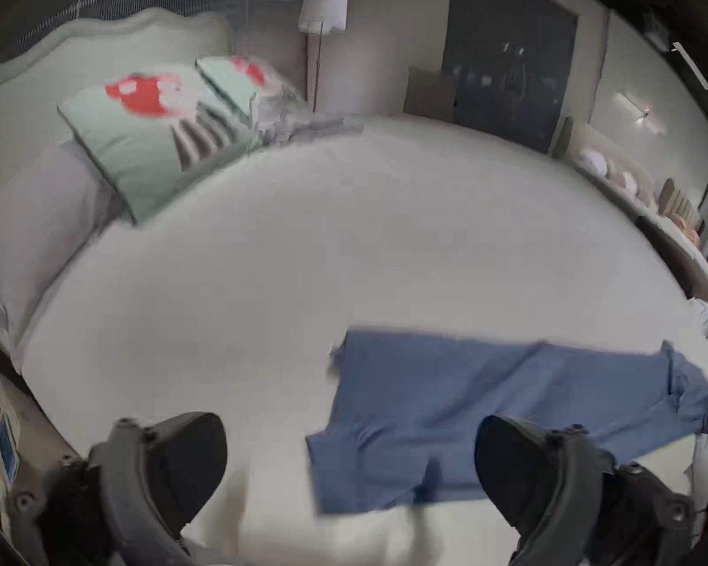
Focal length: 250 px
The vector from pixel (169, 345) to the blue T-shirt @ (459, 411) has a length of 10.1 in.
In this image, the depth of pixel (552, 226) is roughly 15.3 in.
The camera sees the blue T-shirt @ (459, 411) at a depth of 6.2 in.
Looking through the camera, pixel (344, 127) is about 29.0 in away.
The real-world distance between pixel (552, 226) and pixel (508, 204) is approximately 4.0 in.
